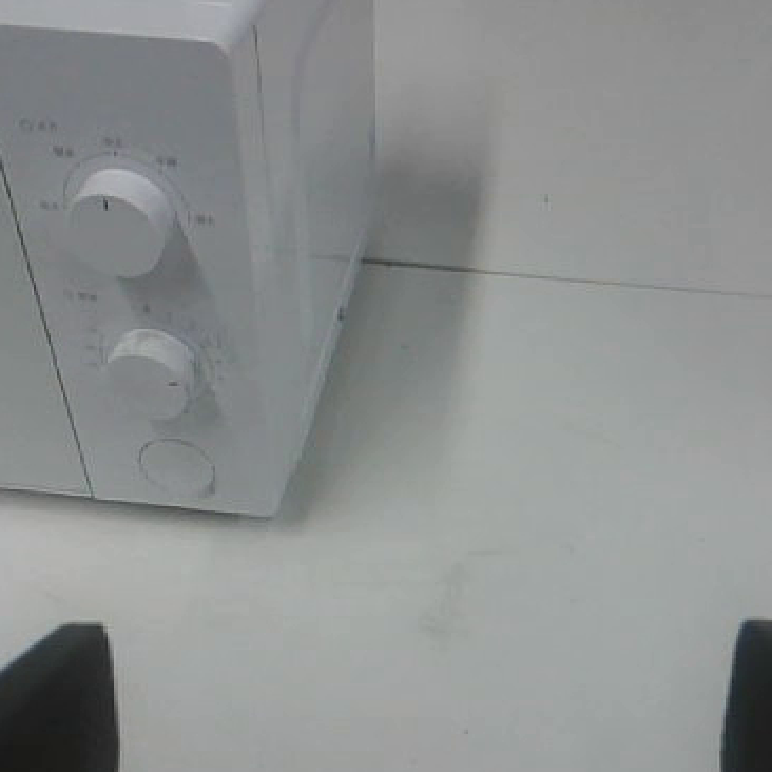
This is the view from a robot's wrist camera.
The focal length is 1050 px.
With the camera unmoved, the horizontal direction the knob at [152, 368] must move in to be centred is right.
Centring the round button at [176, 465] horizontally in the photo means moving it to the right.
